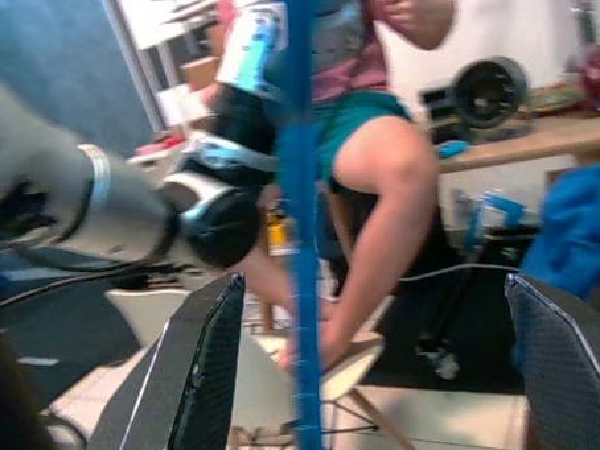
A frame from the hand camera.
the spot at pixel (208, 354) camera range (millimeters): 84
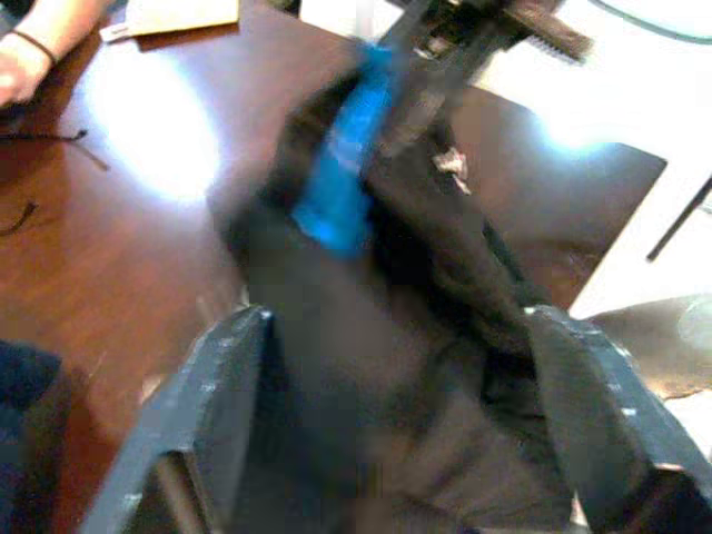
the spot at pixel (592, 468) camera range (millimeters): 78
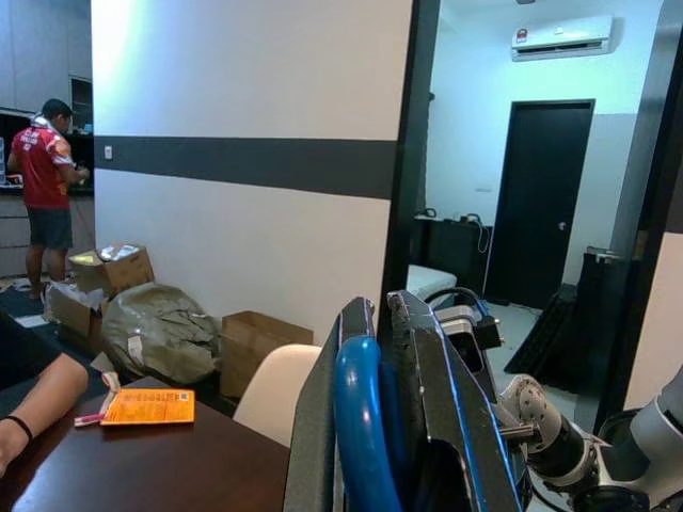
the blue bar near (356, 426) camera range (millimeters): 64
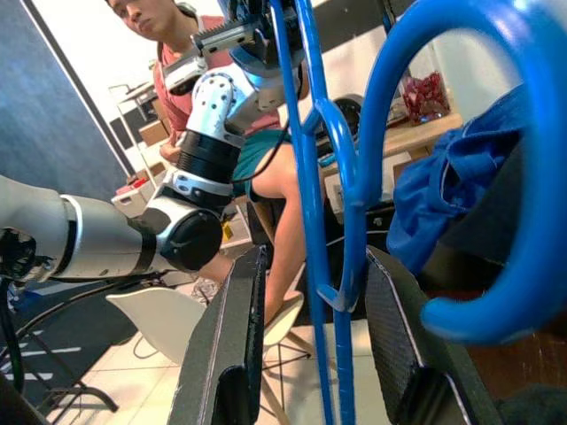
the spot at pixel (237, 121) camera range (millimeters): 341
